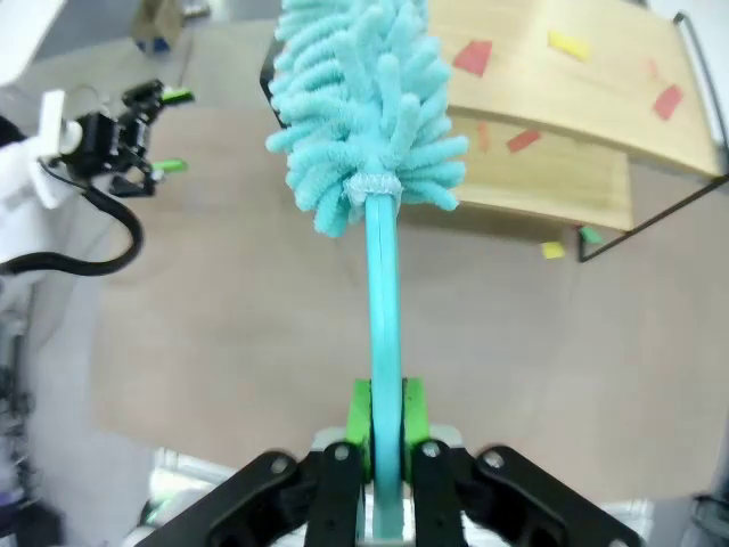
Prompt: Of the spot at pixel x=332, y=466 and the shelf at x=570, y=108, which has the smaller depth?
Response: The spot at pixel x=332, y=466

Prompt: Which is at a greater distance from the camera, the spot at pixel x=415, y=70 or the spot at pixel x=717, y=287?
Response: The spot at pixel x=717, y=287

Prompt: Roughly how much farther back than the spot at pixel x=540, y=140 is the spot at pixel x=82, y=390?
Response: 102.3 cm

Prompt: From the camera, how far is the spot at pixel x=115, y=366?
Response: 59.9 cm

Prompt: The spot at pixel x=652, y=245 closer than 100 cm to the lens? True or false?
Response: True

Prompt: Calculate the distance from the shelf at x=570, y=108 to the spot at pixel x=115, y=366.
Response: 72.1 cm

